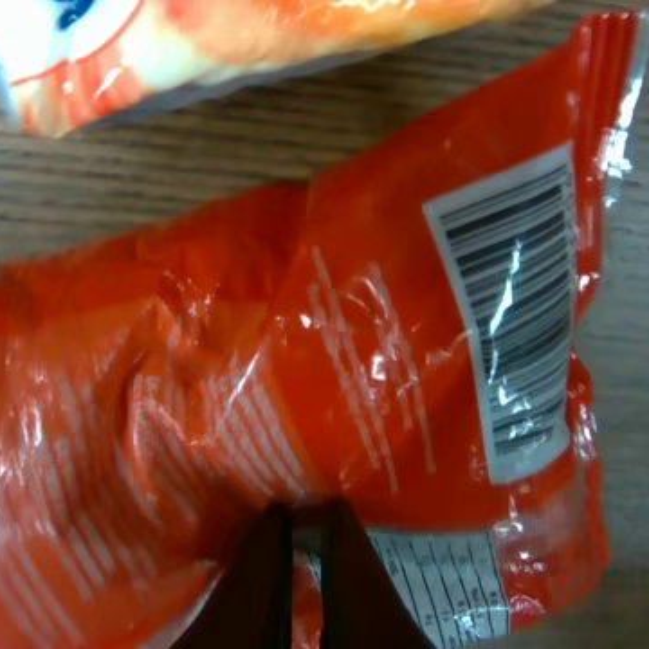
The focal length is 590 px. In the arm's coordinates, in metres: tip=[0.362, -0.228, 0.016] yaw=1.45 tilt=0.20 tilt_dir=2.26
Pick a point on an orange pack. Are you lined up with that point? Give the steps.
Orange pack: at (20, 442)
Spot straight below the gripper: (286, 450)
Offset right in the image ≈ -0.041 m
Offset up in the image ≈ 0.018 m
Image right, in the arm's axes = (cos(yaw), sin(yaw)) = (cos(1.45), sin(1.45)) = (0.121, 0.993)
Image up, in the arm's axes = (-sin(yaw), cos(yaw)) = (-0.993, 0.121)
Move = offset right × image right + offset up × image up = -0.041 × (0.121, 0.993) + 0.018 × (-0.993, 0.121) = (-0.023, -0.039) m
Target = tip + move = (0.362, -0.228) + (-0.023, -0.039) = (0.339, -0.267) m
Length of the move = √((-0.023)² + (-0.039)²) = 0.045 m
Lined up (within 0.02 m)? 0.045 ≥ 0.02, so no
